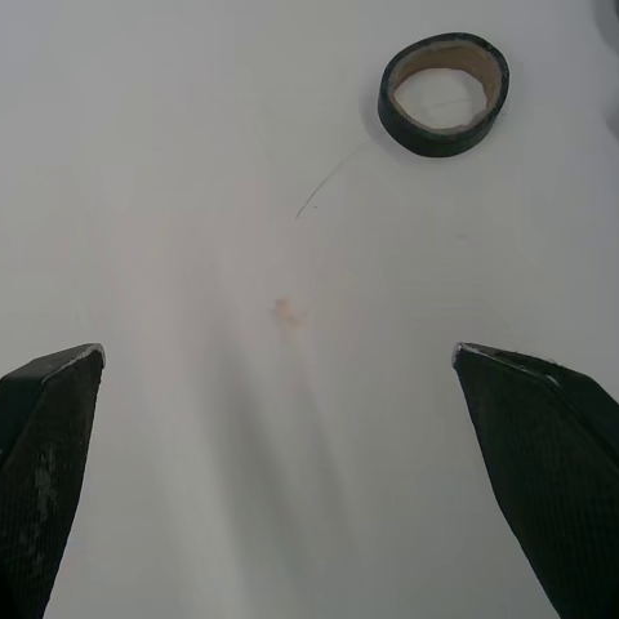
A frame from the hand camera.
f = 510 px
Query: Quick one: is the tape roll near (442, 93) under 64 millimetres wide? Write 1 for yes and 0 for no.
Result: 1
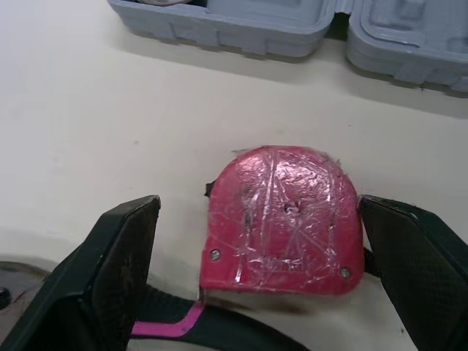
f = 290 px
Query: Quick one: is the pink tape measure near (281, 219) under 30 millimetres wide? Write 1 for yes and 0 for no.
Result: 0
